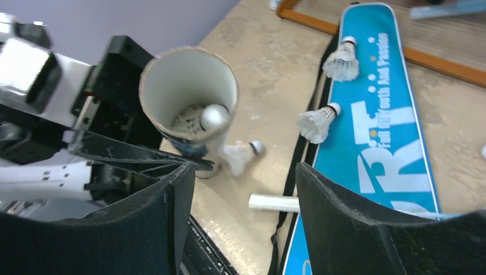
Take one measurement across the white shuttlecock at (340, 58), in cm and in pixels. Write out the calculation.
True span ≈ 5.3 cm
Edges: (325, 61), (355, 57)
Apparent span = √((355 - 325)² + (61 - 57)²) = 30 px
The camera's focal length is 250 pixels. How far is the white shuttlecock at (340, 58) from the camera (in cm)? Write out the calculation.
Distance from the camera = focal length · true span / apparent span = 250 · 5.3 / 30 = 44.2 cm
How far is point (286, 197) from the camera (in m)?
0.439
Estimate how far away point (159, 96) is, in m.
0.183
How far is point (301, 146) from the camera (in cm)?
49.3
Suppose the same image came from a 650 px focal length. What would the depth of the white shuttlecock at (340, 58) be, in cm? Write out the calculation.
Distance from the camera = focal length · true span / apparent span = 650 · 5.3 / 30 = 114.8 cm
